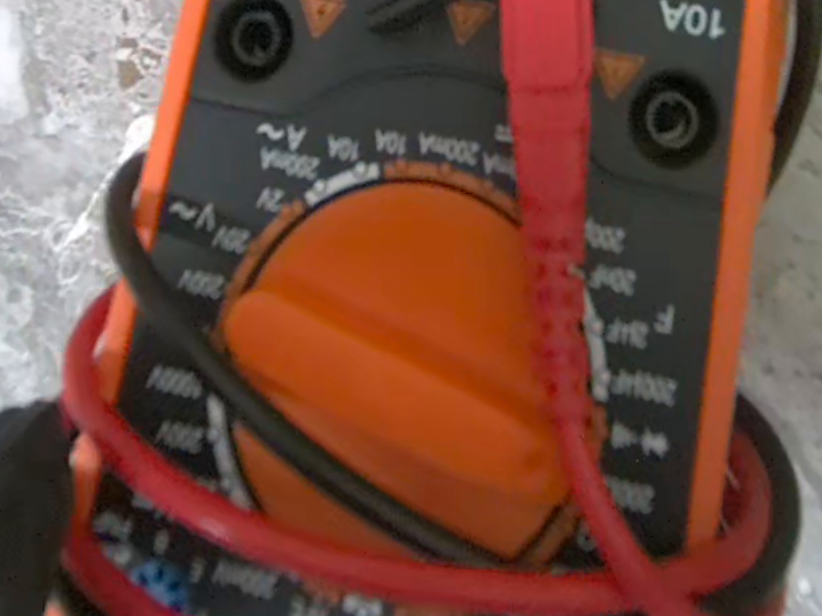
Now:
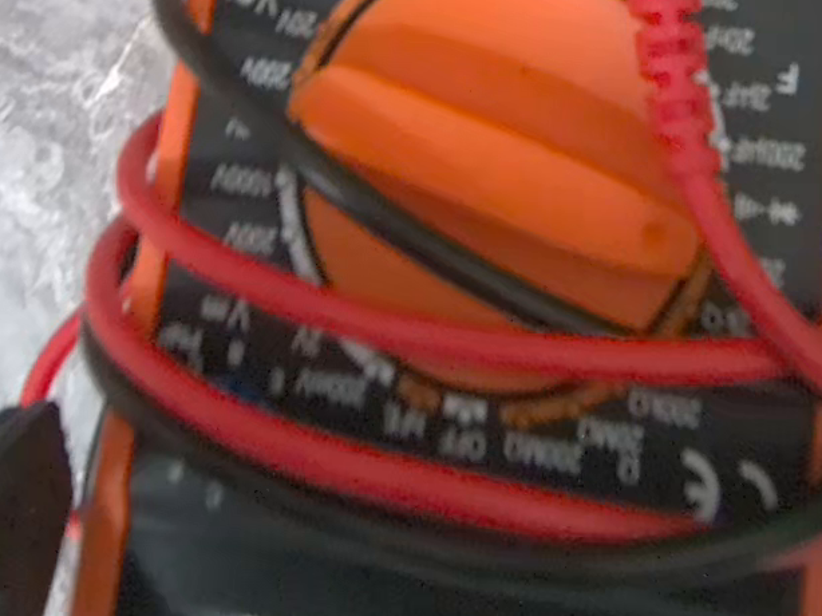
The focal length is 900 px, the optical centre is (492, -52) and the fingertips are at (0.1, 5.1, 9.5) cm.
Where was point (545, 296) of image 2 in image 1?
[435, 527]
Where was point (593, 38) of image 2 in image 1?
[491, 273]
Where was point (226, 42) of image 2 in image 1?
[167, 255]
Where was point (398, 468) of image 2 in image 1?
out of view
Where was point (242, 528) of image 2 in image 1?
out of view
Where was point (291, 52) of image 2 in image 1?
[224, 266]
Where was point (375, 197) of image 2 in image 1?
[290, 429]
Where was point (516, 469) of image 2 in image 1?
out of view
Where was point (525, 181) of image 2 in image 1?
[423, 410]
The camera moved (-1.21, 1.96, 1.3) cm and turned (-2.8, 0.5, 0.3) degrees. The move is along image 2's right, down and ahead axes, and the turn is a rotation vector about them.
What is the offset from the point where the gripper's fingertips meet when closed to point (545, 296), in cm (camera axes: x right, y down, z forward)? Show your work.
In image 1: (435, 527)
Lens distortion: small, but non-square pixels can throw off triangulation
Estimated depth: about 8.6 cm
Right of the camera: about 0.5 cm
Down from the camera: about 3.1 cm
From the fingertips = (right, down, depth) - fingertips = (0.5, 3.1, 8.6) - (0.1, 5.1, 9.5) = (0.4, -2.0, -0.9) cm
Is that point where the fingertips would close? no
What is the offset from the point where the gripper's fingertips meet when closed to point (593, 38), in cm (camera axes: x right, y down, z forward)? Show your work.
In image 1: (491, 273)
Lens distortion: small, but non-square pixels can throw off triangulation
Estimated depth: about 9.3 cm
Right of the camera = (x - centre x) * depth / focal length = (593 - 492) * 9.3 / 900 = 1.0 cm
Down from the camera = (y - centre y) * depth / focal length = (38 - (-52)) * 9.3 / 900 = 0.9 cm
From the fingertips = (right, down, depth) - fingertips = (1.0, 0.9, 9.3) - (0.1, 5.1, 9.5) = (0.9, -4.2, -0.2) cm
Is that point where the fingertips would close? no
